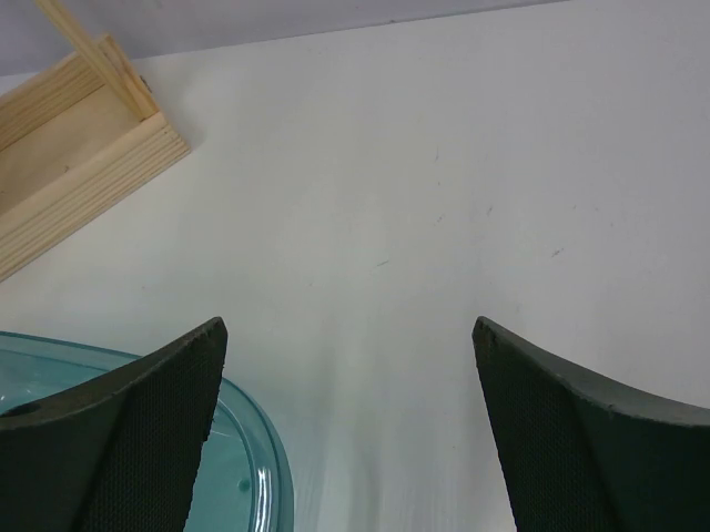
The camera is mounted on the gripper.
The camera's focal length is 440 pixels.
camera depth of the surface at (214, 268) ... 40.2 cm
the surface at (243, 27) distance to camera ... 57.2 cm
camera-to-surface at (629, 457) distance ... 6.5 cm
camera proximity the surface at (206, 510) vs the surface at (27, 328) ... the surface at (206, 510)
the surface at (111, 272) z distance from camera ... 43.2 cm
d(the surface at (111, 272), the surface at (214, 268)) ... 11.8 cm
estimated depth of the surface at (386, 26) ... 51.1 cm
the surface at (27, 328) ↔ the surface at (206, 510) distance ... 27.4 cm
